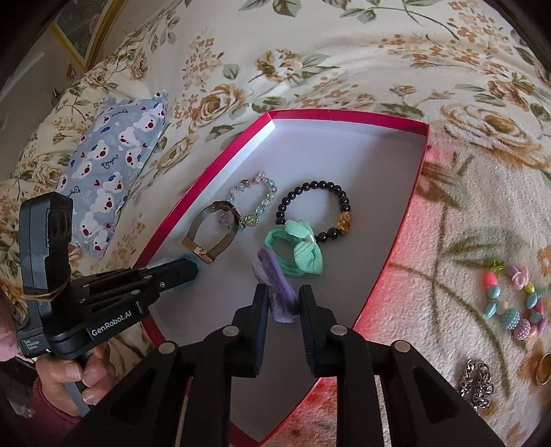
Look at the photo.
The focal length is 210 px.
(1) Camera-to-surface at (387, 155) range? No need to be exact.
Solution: Roughly 17 cm.
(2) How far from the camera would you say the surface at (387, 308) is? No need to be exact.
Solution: It's 11 cm away.
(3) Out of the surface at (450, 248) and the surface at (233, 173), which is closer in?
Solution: The surface at (450, 248), it seems.
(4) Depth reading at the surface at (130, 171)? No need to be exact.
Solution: It's 49 cm away.
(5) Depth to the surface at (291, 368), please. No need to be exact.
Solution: Estimated at 11 cm.
